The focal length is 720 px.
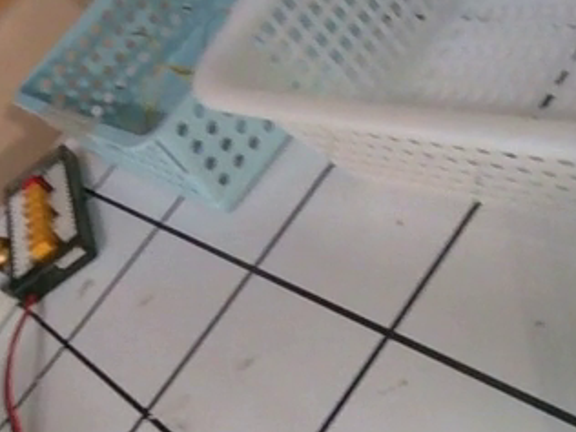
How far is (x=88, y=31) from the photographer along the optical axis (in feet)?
1.83

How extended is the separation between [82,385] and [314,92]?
22.0 centimetres

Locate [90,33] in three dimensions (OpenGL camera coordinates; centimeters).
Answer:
(-15.7, 14.5, -56.0)

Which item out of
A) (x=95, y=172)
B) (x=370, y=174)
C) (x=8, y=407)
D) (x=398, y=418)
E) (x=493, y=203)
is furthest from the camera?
(x=95, y=172)

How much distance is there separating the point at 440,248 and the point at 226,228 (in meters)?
0.14

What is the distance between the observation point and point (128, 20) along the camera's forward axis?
57.9cm

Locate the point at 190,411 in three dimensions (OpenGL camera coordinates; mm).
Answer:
(-51, -102, -371)

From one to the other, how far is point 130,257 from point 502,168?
0.879 feet

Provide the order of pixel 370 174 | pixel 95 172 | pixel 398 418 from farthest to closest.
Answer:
pixel 95 172
pixel 370 174
pixel 398 418

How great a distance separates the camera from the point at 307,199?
426 millimetres

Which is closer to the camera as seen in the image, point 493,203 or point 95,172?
point 493,203

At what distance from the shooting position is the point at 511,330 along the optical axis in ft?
1.03

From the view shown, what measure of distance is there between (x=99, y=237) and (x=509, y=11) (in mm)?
305

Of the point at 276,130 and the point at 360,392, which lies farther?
the point at 276,130

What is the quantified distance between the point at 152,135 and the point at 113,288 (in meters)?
0.12

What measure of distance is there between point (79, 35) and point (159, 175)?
16.5 cm

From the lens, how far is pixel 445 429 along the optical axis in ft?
0.99

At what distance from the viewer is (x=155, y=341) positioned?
1.362 ft

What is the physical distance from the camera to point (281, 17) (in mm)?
389

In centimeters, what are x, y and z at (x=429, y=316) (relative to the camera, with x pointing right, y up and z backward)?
(6.4, -4.6, -33.8)

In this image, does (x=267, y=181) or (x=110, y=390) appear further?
(x=267, y=181)

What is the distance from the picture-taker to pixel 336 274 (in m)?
0.38

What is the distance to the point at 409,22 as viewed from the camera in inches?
17.36
